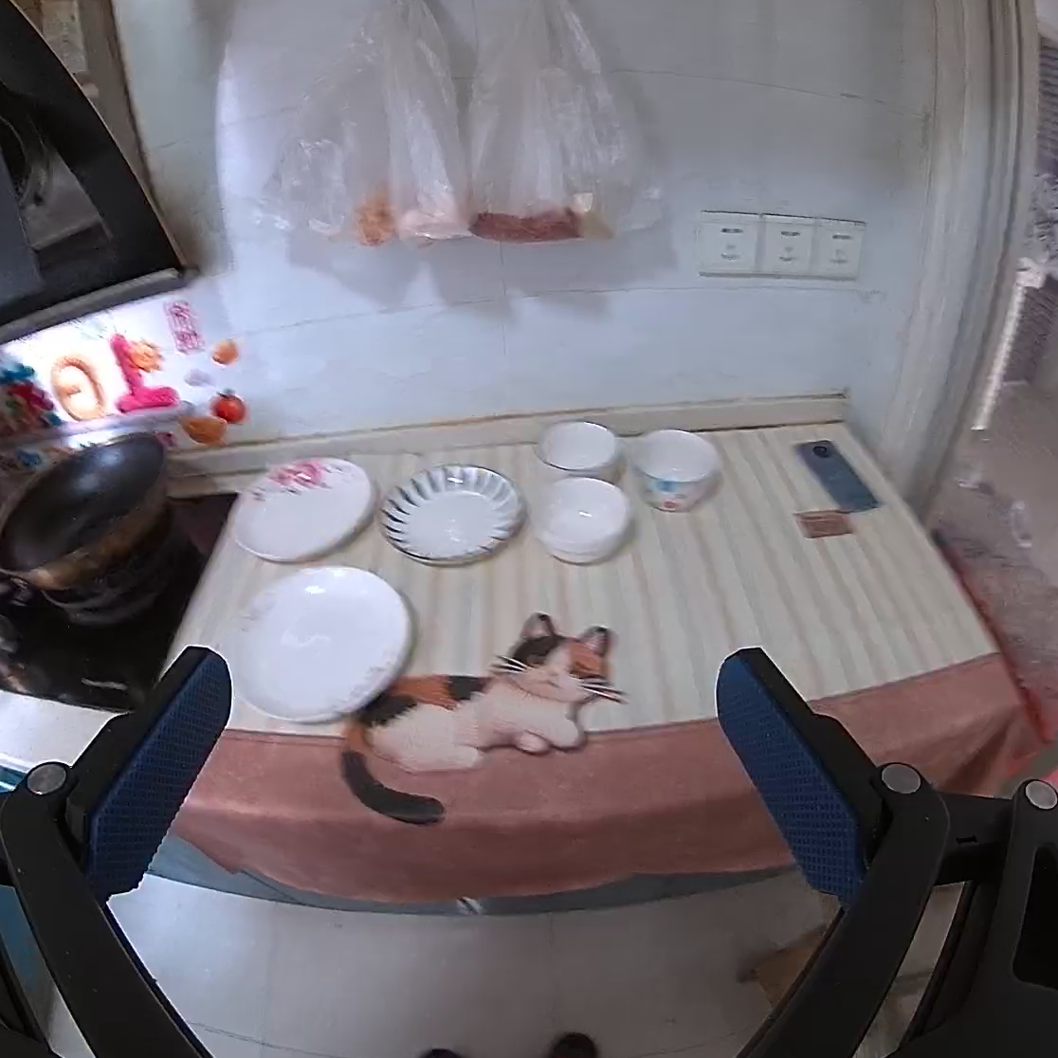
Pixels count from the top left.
1. How far does the camera sit from the blue-rayed plate at pixel x=454, y=513?
0.765 m
2. How far does the blue-rayed plate at pixel x=454, y=513 sit from the small brown card at pixel x=817, y=521?
0.483 m
3. Judging by the image, how wide do you think the blue-rayed plate at pixel x=454, y=513 is?
0.186 m
4. the depth at the white plate at pixel x=322, y=637?
0.621 m
